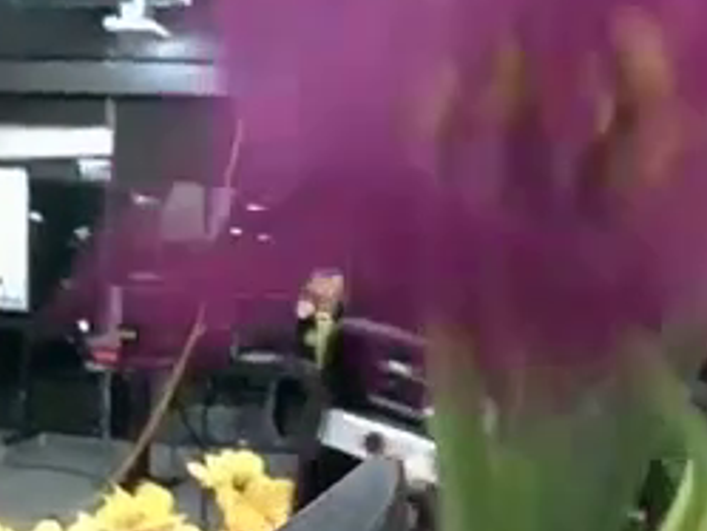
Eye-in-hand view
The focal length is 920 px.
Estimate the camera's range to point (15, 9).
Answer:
It's roughly 5.15 meters from the lens.
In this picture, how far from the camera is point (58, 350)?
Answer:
About 5.12 meters from the camera.
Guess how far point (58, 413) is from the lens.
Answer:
Roughly 5.17 meters from the viewpoint.
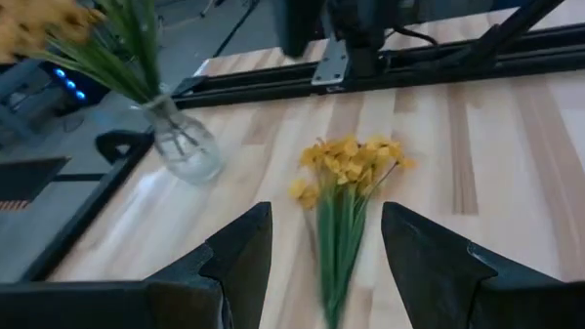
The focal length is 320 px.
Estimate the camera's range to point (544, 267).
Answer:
It's roughly 0.24 meters from the lens.
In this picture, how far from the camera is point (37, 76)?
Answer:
About 2.82 meters from the camera.
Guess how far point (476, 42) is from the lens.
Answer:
Roughly 0.40 meters from the viewpoint.
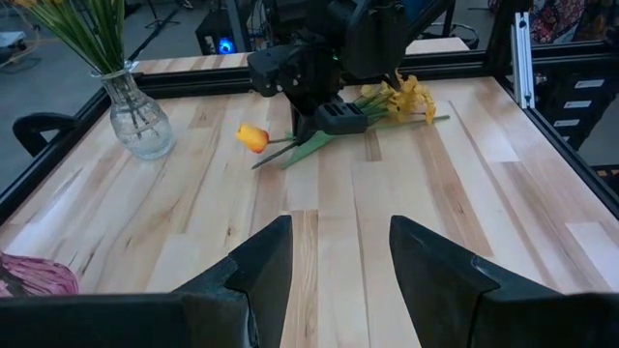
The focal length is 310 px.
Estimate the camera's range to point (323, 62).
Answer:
It's roughly 0.35 meters from the lens.
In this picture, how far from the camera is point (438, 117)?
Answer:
About 0.49 meters from the camera.
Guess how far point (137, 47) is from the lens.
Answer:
Roughly 2.95 meters from the viewpoint.
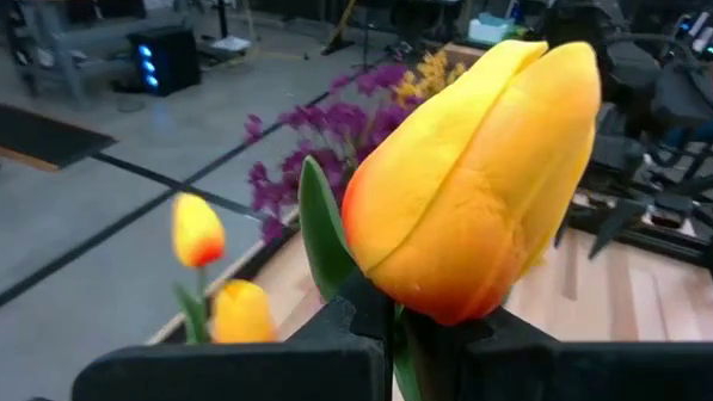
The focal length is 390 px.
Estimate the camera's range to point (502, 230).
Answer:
It's roughly 0.07 meters from the lens.
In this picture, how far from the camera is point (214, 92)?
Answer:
About 3.42 meters from the camera.
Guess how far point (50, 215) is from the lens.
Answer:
Roughly 1.96 meters from the viewpoint.
